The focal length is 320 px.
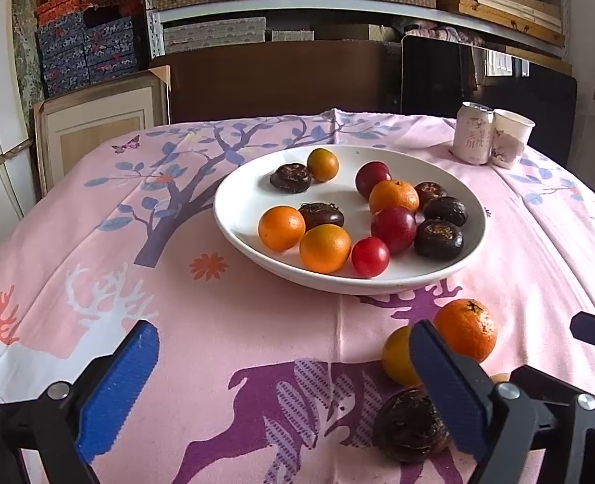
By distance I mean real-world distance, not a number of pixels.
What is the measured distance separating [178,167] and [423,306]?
363 millimetres

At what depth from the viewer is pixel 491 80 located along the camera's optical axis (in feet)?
3.25

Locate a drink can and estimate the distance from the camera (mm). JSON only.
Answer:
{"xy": [473, 133], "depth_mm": 415}

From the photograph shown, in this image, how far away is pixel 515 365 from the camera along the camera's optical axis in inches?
6.83

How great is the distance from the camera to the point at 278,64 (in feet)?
3.40

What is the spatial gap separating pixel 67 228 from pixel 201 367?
251mm

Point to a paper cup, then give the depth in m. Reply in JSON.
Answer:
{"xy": [510, 138], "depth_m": 0.400}

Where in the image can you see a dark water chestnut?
(408, 425)

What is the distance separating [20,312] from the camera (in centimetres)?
19.7

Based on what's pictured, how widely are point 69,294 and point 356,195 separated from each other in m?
0.30

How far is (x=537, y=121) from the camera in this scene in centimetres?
106.8

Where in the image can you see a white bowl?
(236, 227)

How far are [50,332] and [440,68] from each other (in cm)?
127.5

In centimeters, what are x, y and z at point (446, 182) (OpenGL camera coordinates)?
(16.6, 6.5, -32.6)

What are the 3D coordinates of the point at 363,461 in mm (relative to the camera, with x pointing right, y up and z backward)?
(36, -115, -137)

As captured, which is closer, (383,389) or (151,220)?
(383,389)

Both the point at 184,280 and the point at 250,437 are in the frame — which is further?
the point at 184,280

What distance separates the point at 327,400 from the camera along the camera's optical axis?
0.17m

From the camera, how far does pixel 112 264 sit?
0.26m

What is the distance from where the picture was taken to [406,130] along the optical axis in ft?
1.79

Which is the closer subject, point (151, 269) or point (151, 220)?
point (151, 269)
